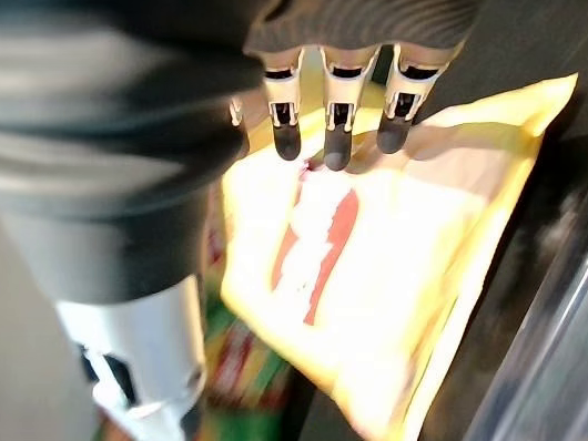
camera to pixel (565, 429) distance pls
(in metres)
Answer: 0.124 metres
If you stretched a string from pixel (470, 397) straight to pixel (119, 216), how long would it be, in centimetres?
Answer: 17.1 centimetres
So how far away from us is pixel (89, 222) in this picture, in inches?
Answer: 2.4 inches
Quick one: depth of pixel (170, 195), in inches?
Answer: 2.4 inches
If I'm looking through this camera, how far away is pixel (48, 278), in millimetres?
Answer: 67 millimetres
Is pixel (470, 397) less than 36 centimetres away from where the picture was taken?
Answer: Yes
